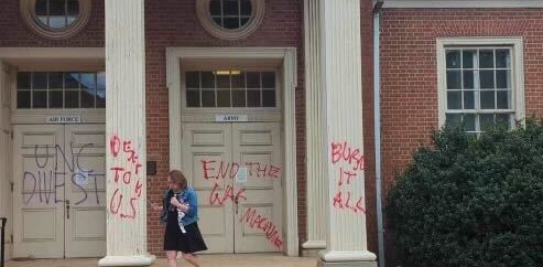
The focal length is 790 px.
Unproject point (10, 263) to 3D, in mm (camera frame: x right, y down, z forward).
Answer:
(-3969, 1967, 11871)

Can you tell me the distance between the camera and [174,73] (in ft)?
40.7

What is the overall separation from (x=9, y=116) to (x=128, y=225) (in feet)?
13.3

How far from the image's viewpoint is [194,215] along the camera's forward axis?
9334mm

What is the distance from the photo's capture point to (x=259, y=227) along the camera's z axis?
42.1 ft

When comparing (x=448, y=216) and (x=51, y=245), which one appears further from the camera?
(x=51, y=245)

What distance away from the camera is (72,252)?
12506 mm

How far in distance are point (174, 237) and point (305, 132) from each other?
390 centimetres

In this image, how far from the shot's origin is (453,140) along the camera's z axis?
37.3 feet

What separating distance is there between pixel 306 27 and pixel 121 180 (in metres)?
4.34

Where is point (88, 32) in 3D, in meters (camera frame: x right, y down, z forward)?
(-2.87, -1.58, 12.39)

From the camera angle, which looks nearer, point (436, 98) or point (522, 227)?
point (522, 227)

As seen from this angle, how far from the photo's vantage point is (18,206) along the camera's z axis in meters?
12.5

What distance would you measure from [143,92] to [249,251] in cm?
398

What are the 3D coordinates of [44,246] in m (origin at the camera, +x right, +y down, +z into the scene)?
(-3.63, 1.80, 12.49)

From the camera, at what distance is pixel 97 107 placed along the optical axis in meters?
12.8

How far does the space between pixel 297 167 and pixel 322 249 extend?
4.53ft

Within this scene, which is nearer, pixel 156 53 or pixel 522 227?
pixel 522 227

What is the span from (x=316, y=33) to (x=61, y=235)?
520 cm

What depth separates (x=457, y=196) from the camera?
414 inches

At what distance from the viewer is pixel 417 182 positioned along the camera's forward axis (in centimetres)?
1123
